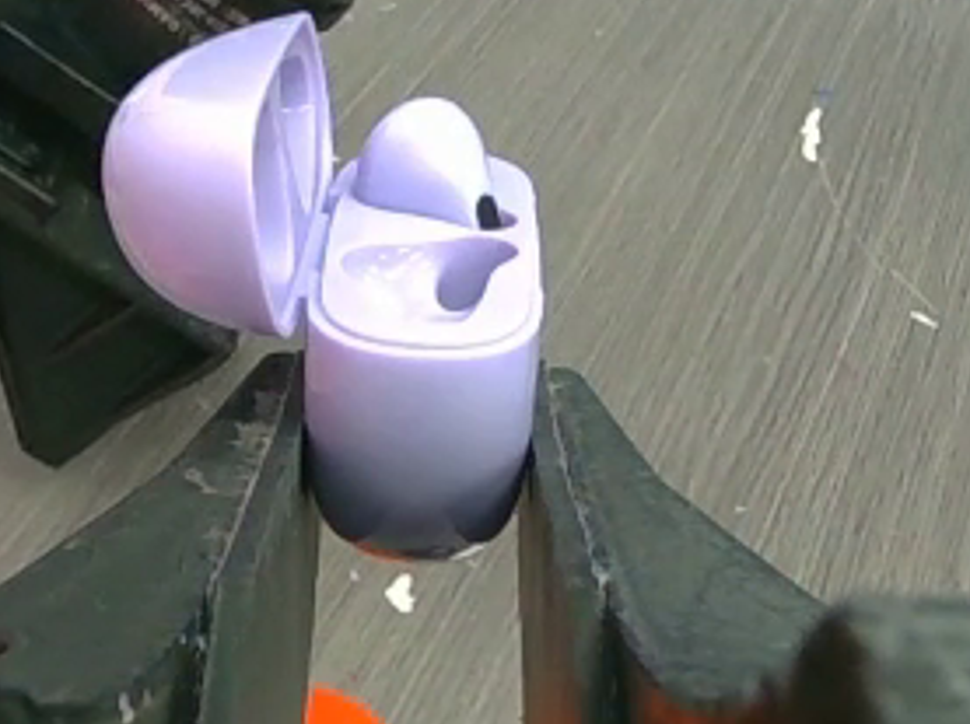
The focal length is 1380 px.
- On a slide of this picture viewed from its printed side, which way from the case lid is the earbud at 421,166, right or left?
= right
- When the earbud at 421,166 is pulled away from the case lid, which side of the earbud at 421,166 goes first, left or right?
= right
